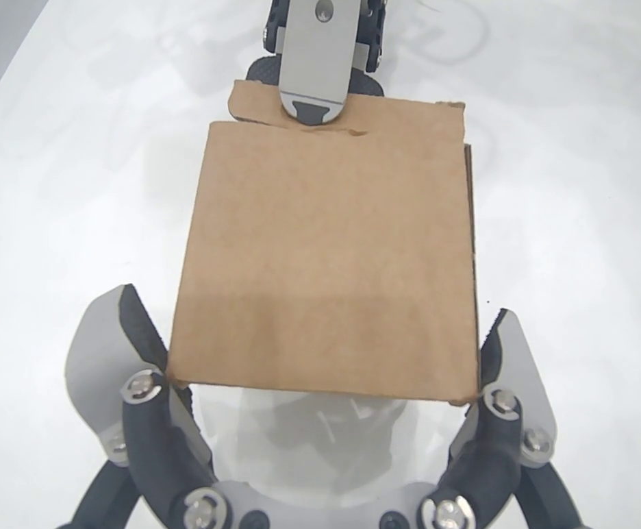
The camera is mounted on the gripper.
The 3D distance between pixel (122, 188) and pixel (229, 443) comes to 153 millimetres.
The depth of the brown cardboard carton at (328, 260) is 94 millimetres.
Measured from the camera, the closer of pixel (229, 443) and pixel (498, 324) is pixel (498, 324).
For pixel (631, 36) versus pixel (287, 163), the deeper object is pixel (631, 36).
